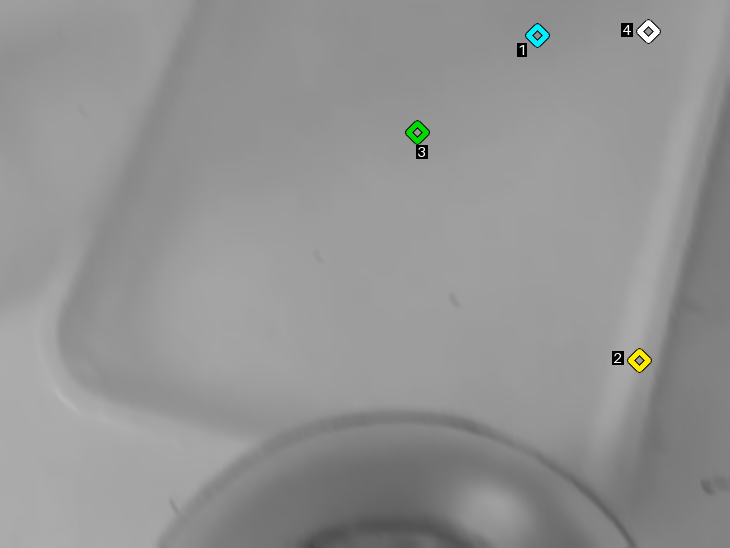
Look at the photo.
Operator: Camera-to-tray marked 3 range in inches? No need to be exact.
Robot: 14
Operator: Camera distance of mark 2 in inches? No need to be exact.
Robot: 13
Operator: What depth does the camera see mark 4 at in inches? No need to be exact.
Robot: 15
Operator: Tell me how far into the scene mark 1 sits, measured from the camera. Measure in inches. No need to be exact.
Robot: 15
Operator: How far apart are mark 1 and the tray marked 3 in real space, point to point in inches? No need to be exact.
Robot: 2
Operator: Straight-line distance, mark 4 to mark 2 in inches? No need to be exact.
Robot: 4
